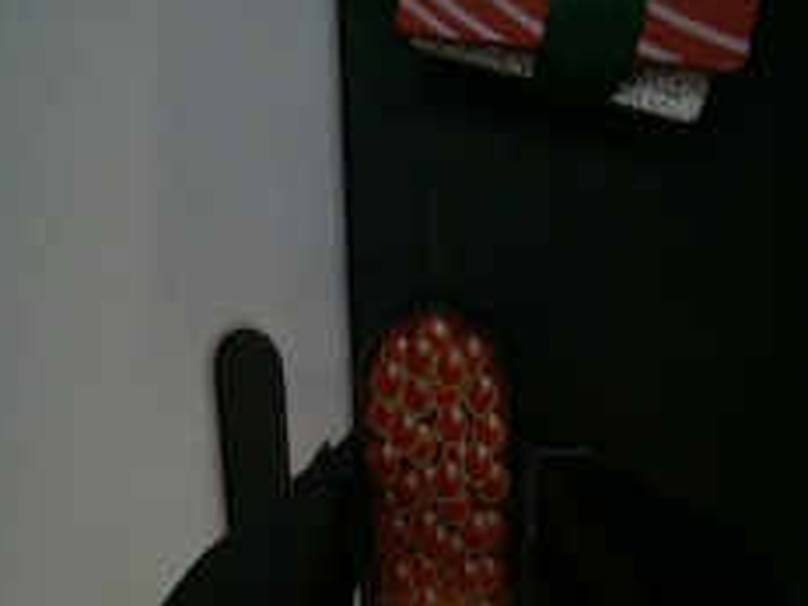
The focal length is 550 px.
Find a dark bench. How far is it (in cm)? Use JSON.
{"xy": [627, 359], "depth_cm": 17.2}
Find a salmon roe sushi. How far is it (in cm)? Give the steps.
Position in the image: (435, 492)
Edge pixels: (372, 498), (511, 485)
Span in pixels = √((511 − 372)² + (498 − 485)²) = 140 px
Physical span ≈ 3.2 cm
Distance from the camera = focal length × physical span / span in pixels = 550 × 3.2 / 140 = 12.6 cm
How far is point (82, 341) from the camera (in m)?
0.186
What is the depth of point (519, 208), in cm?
16.7
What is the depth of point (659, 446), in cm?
17.6
